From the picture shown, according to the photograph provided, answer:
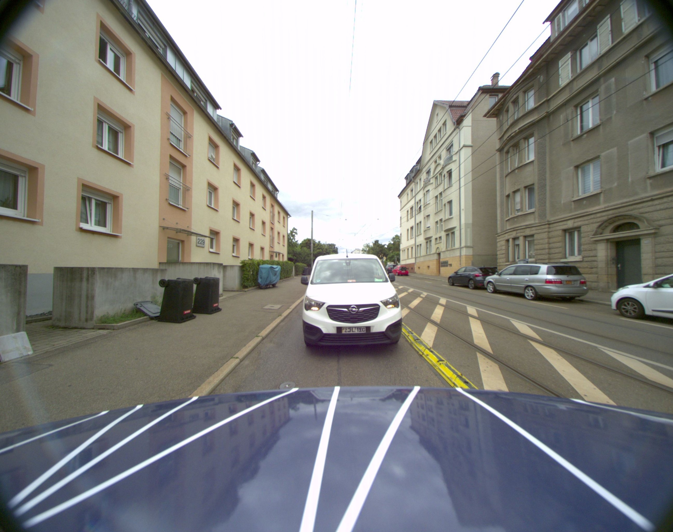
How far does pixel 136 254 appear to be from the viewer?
862cm

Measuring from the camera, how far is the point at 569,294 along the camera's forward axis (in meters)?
9.02

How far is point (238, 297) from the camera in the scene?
10591mm

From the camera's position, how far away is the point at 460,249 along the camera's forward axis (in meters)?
23.2

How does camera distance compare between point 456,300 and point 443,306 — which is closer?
point 443,306

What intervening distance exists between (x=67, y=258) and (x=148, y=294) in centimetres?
254

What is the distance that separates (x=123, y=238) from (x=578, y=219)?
2028 centimetres

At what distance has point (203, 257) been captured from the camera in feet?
42.2

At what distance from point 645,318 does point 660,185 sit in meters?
6.86

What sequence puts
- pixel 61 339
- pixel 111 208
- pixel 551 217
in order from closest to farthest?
pixel 61 339 → pixel 111 208 → pixel 551 217

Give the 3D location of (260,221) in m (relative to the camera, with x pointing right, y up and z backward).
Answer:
(-7.20, 4.34, -21.85)

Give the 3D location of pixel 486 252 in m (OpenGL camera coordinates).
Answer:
(14.05, 1.52, -22.36)

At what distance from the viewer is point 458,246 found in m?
23.7

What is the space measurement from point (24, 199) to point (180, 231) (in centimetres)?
526

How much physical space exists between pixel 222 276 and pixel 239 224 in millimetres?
7241

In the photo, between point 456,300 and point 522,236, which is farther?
point 522,236

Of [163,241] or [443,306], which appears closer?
[443,306]

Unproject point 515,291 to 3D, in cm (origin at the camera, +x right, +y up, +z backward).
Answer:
(822, -103, -1093)

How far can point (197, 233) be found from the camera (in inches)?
484

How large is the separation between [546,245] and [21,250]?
2144 cm

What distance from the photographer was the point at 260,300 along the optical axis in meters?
10.0

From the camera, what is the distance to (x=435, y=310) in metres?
8.54

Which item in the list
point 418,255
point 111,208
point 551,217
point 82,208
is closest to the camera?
point 82,208
